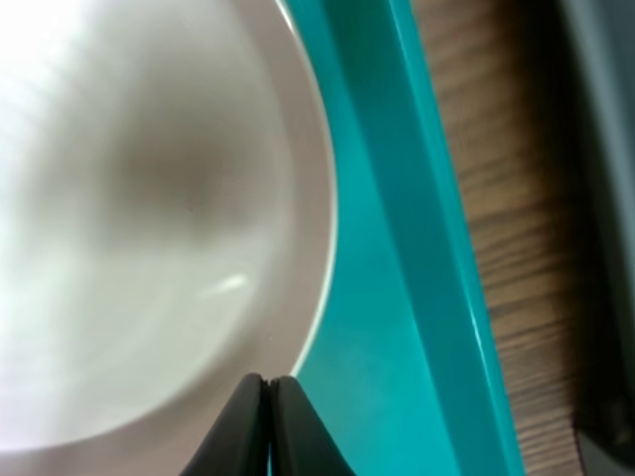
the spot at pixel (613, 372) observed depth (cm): 17.0
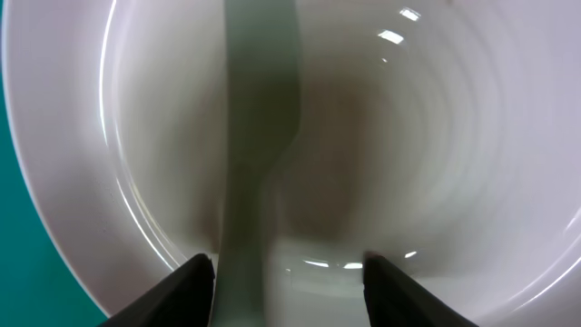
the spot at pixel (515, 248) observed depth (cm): 8.7
